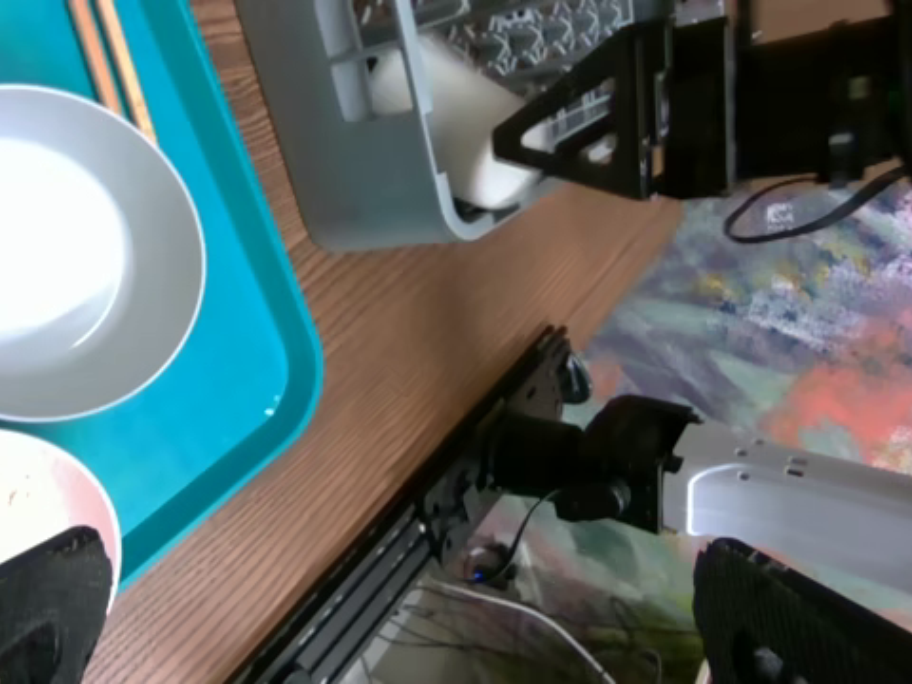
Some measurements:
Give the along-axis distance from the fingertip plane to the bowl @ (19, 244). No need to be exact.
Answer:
17 cm
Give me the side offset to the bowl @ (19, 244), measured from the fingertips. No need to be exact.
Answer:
left: 16 cm
